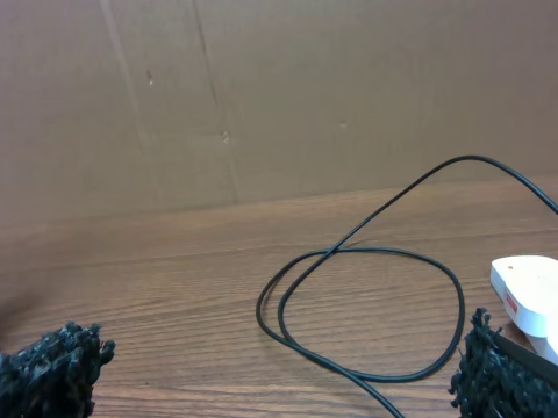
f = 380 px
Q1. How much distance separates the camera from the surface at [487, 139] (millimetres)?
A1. That's 567 mm.

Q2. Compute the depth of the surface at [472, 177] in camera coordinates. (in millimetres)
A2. It's about 590 mm away.

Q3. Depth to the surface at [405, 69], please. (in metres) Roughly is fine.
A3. 0.54 m from the camera.

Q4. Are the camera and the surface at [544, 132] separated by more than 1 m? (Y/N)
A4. N

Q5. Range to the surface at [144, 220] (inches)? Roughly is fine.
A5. I'd estimate 26 in.

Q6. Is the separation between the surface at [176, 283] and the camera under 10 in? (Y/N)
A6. N

